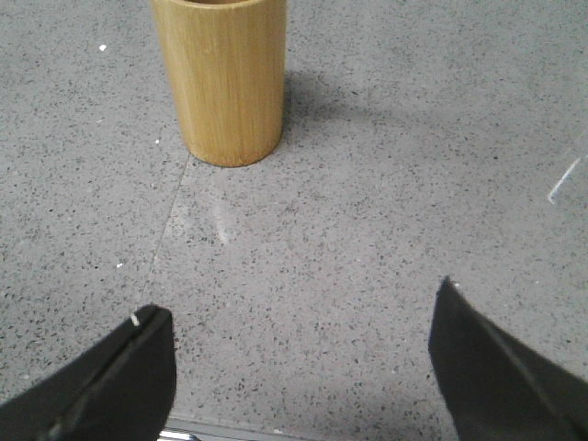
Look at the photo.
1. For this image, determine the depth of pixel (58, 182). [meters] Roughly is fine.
0.33 m
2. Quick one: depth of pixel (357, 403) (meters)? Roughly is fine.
0.25 m
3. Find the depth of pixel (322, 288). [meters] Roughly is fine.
0.29 m
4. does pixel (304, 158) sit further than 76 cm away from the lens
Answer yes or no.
No
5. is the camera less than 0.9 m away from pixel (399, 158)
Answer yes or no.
Yes
